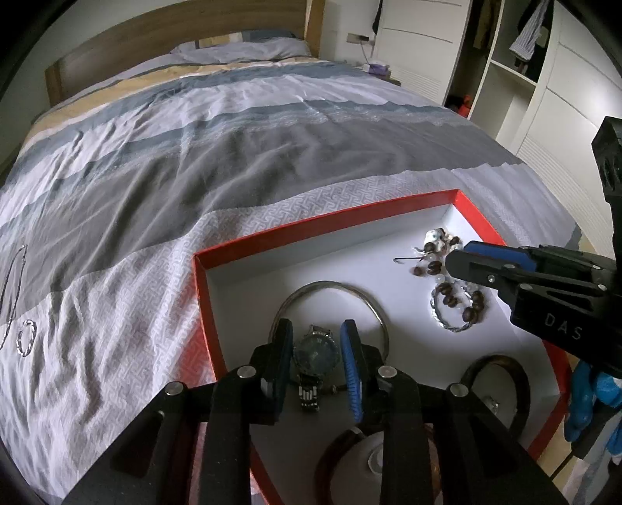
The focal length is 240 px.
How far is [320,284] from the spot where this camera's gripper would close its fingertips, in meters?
0.030

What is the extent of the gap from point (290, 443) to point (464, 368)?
0.116m

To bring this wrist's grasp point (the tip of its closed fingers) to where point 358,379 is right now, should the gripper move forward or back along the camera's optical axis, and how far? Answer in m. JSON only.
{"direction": "back", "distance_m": 0.055}

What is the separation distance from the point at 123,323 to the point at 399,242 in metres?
0.207

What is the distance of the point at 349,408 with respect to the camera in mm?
111

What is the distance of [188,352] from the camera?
0.362ft

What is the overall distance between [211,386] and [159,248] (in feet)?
0.410

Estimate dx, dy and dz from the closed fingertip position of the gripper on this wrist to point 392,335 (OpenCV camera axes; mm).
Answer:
(47, 8, 6)

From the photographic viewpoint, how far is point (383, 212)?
6.04 inches

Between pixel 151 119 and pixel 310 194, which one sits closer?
pixel 310 194

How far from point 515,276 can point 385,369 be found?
3.40 inches

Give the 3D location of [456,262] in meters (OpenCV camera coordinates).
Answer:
(0.091, -0.002, 0.136)

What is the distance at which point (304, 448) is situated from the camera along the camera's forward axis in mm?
95

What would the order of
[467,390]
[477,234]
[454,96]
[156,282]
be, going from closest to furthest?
1. [467,390]
2. [156,282]
3. [477,234]
4. [454,96]

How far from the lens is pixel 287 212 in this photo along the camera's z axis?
18.1 cm

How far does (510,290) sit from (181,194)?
0.841 feet

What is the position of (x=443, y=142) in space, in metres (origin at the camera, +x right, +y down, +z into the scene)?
(0.211, -0.202, 0.316)

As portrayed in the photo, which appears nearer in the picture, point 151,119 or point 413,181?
point 413,181

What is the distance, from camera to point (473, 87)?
93.1cm

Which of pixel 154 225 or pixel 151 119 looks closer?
pixel 154 225

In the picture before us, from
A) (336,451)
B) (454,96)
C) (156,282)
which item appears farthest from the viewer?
(454,96)

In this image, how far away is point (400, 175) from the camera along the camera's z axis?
223 mm

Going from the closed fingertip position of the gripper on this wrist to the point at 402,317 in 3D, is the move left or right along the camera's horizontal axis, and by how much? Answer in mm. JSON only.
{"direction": "right", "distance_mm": 56}

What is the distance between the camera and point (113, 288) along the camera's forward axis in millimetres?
128

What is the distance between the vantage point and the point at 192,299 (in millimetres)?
130

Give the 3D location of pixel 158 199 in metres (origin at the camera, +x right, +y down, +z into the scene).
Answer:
(-0.145, -0.060, 0.182)

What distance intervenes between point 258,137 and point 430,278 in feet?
0.800
